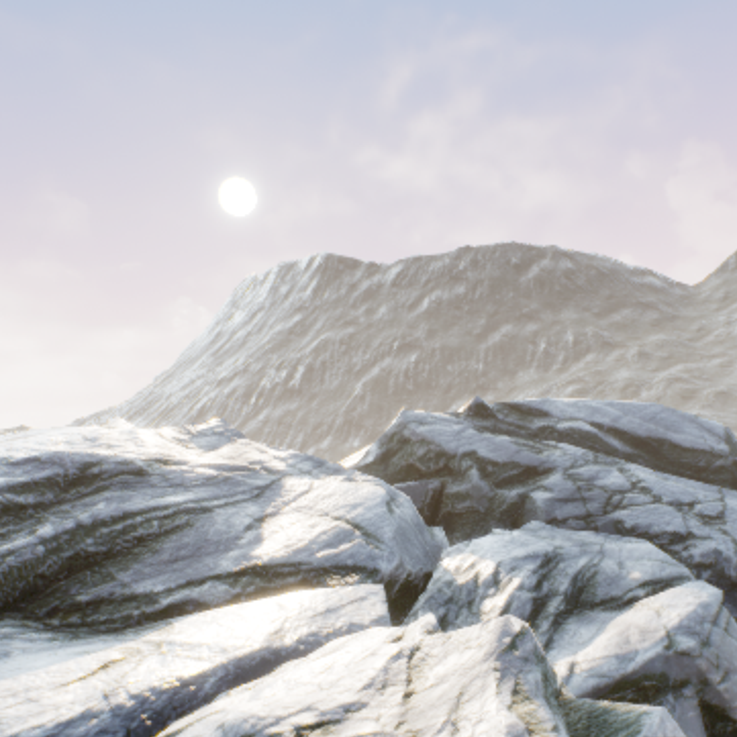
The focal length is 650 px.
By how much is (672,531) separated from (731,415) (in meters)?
47.6

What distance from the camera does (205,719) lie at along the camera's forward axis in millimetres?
5847

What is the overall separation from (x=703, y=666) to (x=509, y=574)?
415 cm

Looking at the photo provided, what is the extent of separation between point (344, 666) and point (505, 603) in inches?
246

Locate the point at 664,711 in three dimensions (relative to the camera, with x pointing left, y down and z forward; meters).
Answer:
(-2.65, 3.08, 5.26)

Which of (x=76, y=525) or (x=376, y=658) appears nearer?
(x=376, y=658)

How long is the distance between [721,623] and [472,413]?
13051 millimetres

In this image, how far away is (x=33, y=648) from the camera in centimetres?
903

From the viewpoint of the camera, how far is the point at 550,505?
670 inches

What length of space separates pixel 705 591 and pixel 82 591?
10637 millimetres

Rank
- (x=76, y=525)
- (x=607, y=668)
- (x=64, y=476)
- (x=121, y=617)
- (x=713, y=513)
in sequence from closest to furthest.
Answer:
(x=607, y=668) → (x=121, y=617) → (x=76, y=525) → (x=64, y=476) → (x=713, y=513)

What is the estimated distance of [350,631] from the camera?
8.26m

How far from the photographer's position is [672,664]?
350 inches

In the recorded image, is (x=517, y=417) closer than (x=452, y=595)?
No

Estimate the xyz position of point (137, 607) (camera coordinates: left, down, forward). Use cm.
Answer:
(360, 386, 1040)

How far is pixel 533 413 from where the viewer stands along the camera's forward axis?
2242 cm

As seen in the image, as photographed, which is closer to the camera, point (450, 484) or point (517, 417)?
point (450, 484)

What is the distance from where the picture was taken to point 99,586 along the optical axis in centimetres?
1097

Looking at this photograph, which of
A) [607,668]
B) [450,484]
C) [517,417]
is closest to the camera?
[607,668]

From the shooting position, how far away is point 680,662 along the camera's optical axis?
351 inches

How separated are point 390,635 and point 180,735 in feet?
6.93

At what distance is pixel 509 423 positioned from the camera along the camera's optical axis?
2218 cm

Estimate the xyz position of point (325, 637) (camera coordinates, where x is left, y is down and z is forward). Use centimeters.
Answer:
(52, 346, 802)
